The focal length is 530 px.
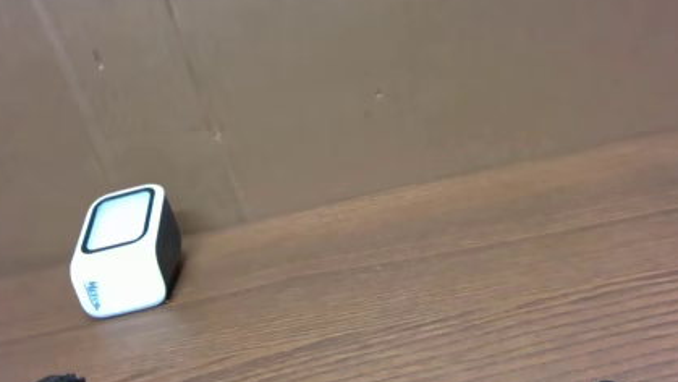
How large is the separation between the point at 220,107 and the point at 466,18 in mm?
291

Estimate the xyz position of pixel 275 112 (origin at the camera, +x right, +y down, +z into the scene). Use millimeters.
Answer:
(-73, -90, 613)

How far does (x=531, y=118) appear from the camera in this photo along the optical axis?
0.612 meters

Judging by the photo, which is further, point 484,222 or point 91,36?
point 91,36

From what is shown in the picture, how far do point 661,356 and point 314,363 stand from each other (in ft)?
0.748

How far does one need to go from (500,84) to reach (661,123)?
7.78 inches

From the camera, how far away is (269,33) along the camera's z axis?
1.901 feet

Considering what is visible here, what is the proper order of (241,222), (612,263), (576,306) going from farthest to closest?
(241,222), (612,263), (576,306)

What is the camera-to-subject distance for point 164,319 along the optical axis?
49.4 cm

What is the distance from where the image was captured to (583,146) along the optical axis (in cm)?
62.5

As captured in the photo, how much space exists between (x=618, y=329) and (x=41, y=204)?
2.141 feet

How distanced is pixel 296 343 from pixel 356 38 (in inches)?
13.28

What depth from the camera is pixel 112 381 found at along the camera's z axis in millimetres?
424

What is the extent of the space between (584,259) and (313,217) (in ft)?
1.004

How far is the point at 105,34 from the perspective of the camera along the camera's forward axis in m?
0.581

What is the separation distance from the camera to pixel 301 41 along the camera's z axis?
22.91 inches

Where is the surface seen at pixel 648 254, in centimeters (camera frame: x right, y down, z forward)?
(24.3, 5.0, 41.1)

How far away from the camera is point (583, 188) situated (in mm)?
534

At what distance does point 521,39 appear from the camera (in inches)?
22.80

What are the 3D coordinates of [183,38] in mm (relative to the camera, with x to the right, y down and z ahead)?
(-171, -168, 582)

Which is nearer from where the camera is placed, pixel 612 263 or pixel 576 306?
pixel 576 306

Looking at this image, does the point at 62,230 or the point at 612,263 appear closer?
the point at 612,263

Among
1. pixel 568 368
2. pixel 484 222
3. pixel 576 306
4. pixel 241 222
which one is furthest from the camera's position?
pixel 241 222
